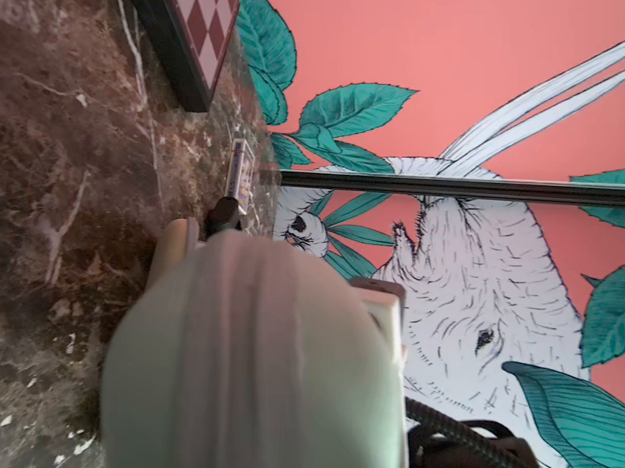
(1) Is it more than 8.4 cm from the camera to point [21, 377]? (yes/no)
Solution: Yes.
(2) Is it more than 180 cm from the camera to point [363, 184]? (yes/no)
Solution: No.
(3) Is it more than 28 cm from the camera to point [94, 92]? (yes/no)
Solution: No.
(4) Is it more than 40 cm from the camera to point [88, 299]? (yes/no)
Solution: No.
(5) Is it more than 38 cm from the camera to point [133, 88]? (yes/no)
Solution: No.
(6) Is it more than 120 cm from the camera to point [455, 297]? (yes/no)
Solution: No.
